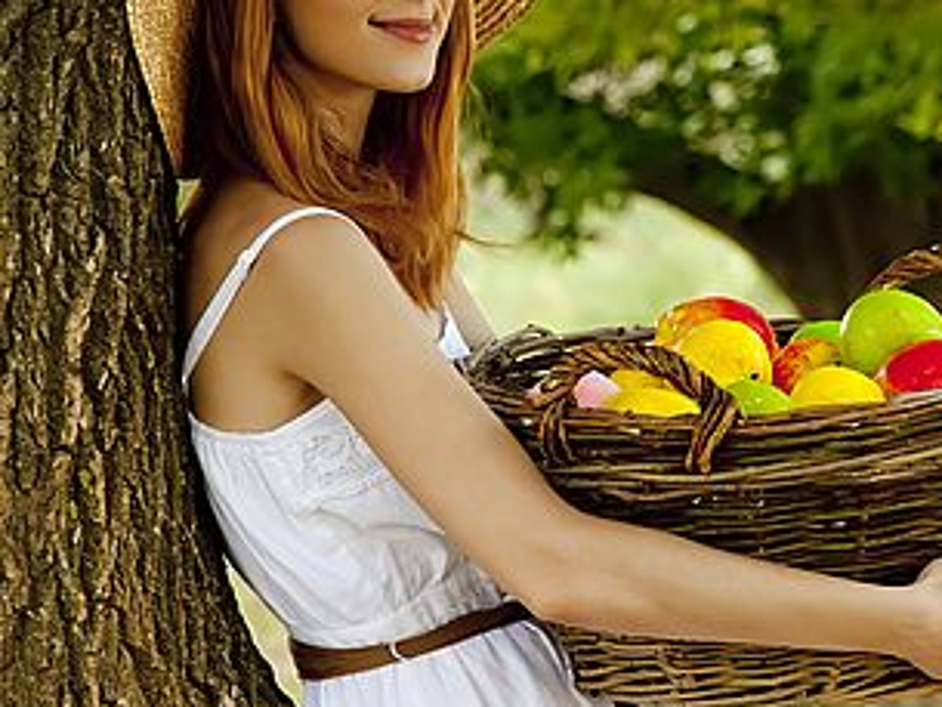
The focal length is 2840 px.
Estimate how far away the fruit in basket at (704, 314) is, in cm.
278.1
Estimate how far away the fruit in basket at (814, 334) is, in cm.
292.0
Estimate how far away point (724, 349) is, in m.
2.67
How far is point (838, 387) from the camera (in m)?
2.57
